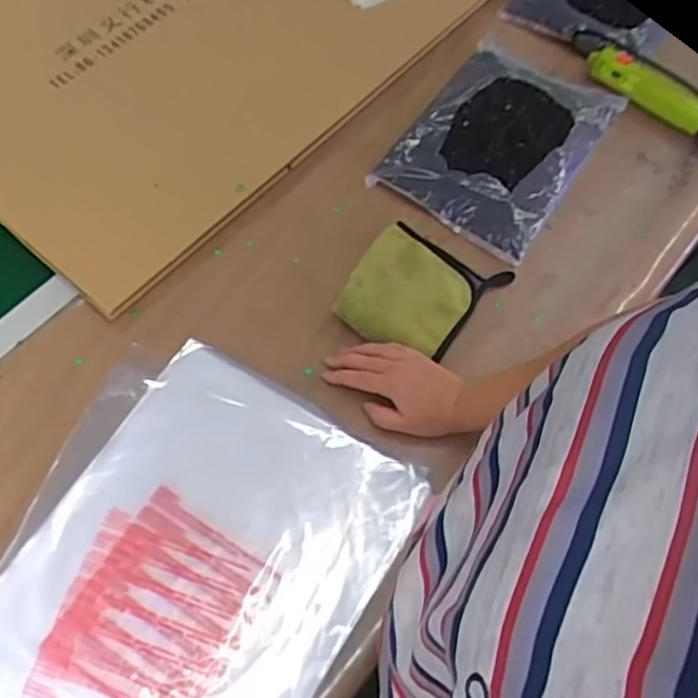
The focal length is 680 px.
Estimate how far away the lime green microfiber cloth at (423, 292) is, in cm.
77.3
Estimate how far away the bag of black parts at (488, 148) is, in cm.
86.8
